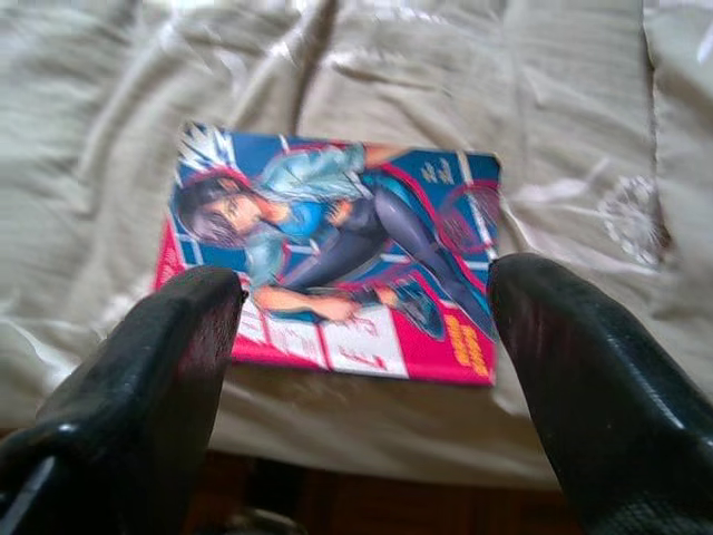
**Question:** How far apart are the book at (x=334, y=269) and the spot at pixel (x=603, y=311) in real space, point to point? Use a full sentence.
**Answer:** Measured point to point, the book at (x=334, y=269) and the spot at pixel (x=603, y=311) are 7.6 inches apart.

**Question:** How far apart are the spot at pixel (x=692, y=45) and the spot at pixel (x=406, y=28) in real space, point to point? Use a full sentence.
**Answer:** Measured point to point, the spot at pixel (x=692, y=45) and the spot at pixel (x=406, y=28) are 6.6 inches apart.

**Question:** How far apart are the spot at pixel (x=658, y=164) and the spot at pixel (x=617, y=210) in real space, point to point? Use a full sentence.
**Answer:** Measured point to point, the spot at pixel (x=658, y=164) and the spot at pixel (x=617, y=210) are 1.3 inches apart.

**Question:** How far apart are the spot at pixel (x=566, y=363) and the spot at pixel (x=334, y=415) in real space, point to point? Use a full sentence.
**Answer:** Measured point to point, the spot at pixel (x=566, y=363) and the spot at pixel (x=334, y=415) are 8.9 inches apart.

